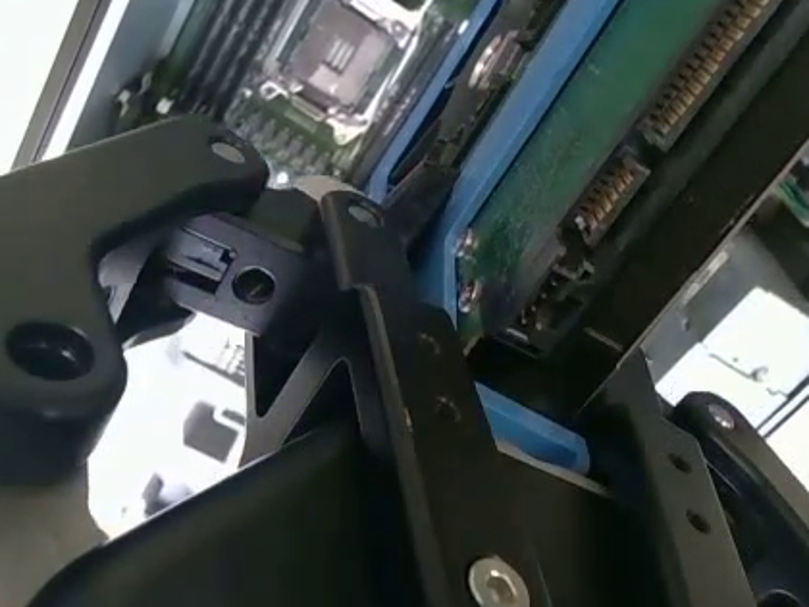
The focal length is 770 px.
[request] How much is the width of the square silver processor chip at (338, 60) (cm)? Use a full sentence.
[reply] The width across the square silver processor chip at (338, 60) works out to 5.9 cm.
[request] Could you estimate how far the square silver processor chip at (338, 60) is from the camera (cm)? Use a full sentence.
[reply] The square silver processor chip at (338, 60) appears at a camera distance of 50.2 cm.
